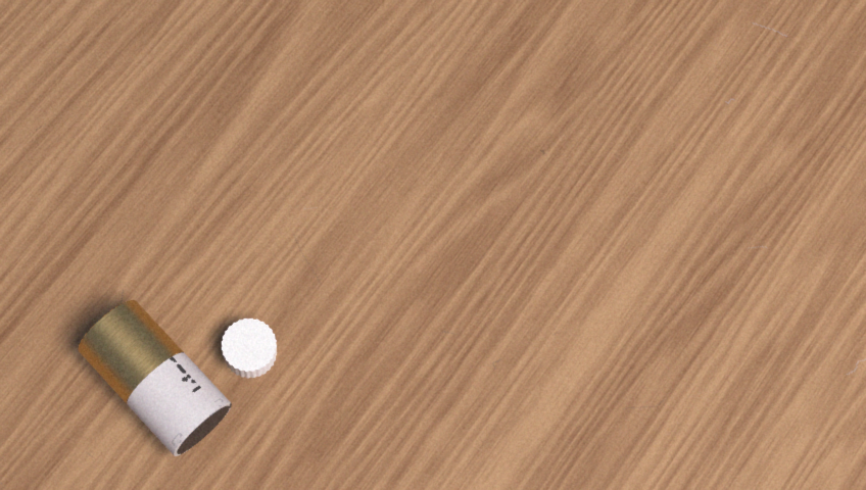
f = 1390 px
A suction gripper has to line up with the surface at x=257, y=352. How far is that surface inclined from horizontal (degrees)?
Approximately 0°

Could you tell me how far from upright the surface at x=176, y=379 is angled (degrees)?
Approximately 72°

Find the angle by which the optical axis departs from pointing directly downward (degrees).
Approximately 18°

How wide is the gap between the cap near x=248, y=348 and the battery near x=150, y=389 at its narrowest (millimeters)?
Approximately 9 millimetres

